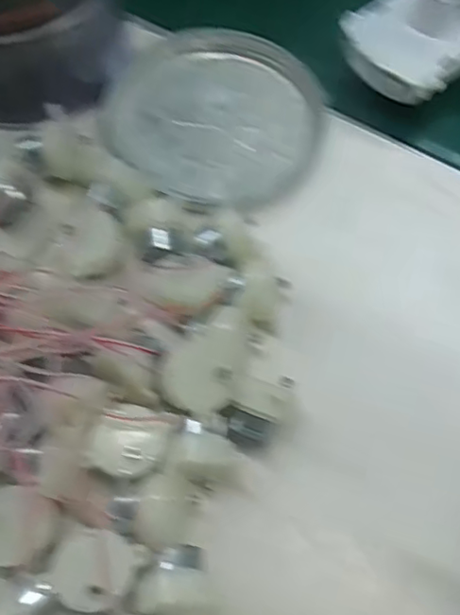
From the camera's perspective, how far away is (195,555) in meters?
0.25

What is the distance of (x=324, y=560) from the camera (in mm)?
271

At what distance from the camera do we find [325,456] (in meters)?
0.30

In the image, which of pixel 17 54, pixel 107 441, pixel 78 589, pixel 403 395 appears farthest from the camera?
pixel 17 54

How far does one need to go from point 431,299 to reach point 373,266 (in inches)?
1.52

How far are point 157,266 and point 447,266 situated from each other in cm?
16.9

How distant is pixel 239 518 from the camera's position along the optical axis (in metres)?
0.27

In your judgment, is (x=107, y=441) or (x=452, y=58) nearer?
(x=107, y=441)

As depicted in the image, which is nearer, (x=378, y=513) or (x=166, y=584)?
(x=166, y=584)

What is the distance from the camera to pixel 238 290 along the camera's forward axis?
0.983 ft

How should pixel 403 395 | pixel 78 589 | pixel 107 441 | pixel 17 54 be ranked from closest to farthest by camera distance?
1. pixel 78 589
2. pixel 107 441
3. pixel 403 395
4. pixel 17 54

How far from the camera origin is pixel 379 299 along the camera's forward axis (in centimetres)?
34.4

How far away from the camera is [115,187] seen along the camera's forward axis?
329 millimetres

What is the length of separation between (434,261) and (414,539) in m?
0.16

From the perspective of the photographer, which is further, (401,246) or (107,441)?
(401,246)

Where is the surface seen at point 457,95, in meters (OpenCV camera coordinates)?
(0.370, -0.343, 0.983)

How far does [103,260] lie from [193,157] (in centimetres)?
8.9

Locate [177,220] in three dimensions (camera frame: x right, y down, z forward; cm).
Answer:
(-2.8, -4.5, 32.5)

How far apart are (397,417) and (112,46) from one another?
0.28m

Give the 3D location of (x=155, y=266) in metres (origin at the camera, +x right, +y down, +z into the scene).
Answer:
(-0.038, -0.021, 0.315)

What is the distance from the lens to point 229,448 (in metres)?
0.28

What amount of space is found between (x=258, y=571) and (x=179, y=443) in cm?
6.8

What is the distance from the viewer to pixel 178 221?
1.068ft
